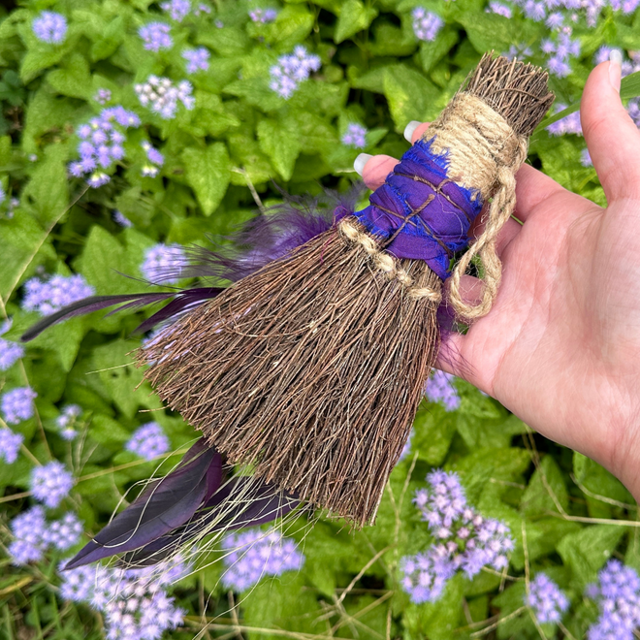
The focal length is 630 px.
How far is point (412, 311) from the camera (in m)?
0.226
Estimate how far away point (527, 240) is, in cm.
25.4
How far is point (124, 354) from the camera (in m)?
0.301
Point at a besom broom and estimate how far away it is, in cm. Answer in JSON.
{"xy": [326, 330], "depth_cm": 22.1}
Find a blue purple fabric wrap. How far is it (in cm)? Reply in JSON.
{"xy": [420, 210], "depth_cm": 22.2}
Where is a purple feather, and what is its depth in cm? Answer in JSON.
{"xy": [158, 507], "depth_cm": 23.0}
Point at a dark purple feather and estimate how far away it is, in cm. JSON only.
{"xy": [210, 513], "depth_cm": 23.9}
